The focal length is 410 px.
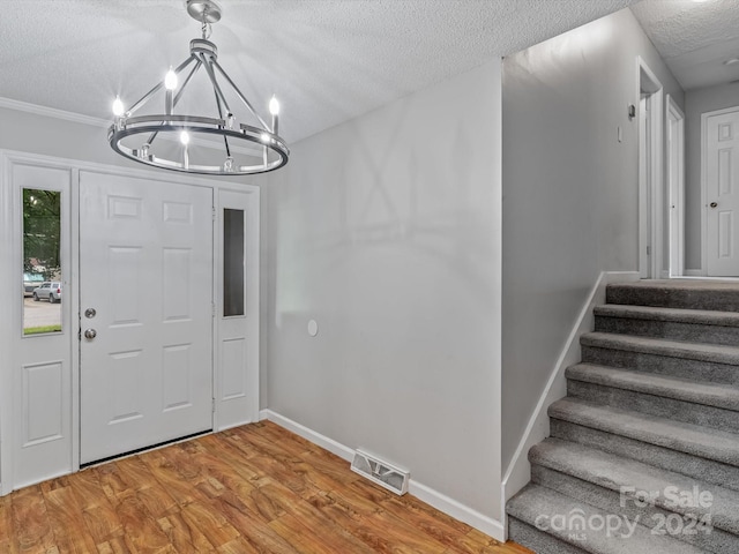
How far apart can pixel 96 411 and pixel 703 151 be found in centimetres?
666

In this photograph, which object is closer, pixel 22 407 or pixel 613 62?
pixel 22 407

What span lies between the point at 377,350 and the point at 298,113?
170 cm

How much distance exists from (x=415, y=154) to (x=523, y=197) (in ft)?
2.26

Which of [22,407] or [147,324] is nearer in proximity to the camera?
[22,407]

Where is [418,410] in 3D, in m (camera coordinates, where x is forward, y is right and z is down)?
(2.48, 0.29, 0.80)

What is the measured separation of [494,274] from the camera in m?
2.09

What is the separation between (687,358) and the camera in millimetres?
2357

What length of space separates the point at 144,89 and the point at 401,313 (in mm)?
2010

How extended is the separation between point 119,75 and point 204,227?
53.1 inches

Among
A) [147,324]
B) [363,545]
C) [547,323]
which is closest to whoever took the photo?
[363,545]

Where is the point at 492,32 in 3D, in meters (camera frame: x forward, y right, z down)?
(1.85, 0.55, -1.09)

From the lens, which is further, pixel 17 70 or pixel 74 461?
pixel 74 461

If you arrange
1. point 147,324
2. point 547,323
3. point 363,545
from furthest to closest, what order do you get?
1. point 147,324
2. point 547,323
3. point 363,545

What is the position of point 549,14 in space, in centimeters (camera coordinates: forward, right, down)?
(171, 74, -109)

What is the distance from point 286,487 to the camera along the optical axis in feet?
8.52

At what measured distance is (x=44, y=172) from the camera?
2.69 metres

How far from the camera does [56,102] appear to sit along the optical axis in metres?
2.60

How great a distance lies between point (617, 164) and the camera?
10.8ft

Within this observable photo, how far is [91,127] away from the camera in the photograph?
288 centimetres

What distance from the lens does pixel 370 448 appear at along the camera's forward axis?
280cm

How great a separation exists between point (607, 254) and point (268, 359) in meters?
2.95

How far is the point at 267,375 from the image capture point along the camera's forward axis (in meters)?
3.78
